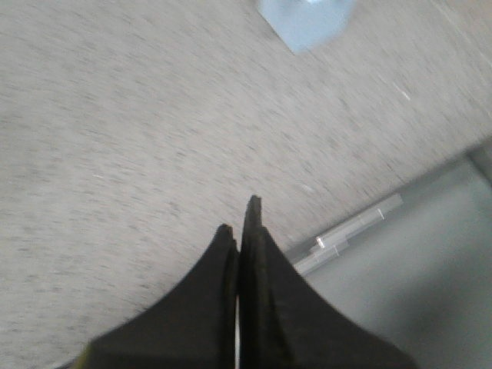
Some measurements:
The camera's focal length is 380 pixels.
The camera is 0.269 meters above the countertop.
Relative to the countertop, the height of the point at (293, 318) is 0.199 meters.
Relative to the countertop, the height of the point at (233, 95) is 0.000 meters.
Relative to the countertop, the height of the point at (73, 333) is 0.000 meters.
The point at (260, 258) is 0.179 meters above the countertop.
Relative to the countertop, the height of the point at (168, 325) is 0.201 meters.
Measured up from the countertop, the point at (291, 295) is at 0.192 meters.
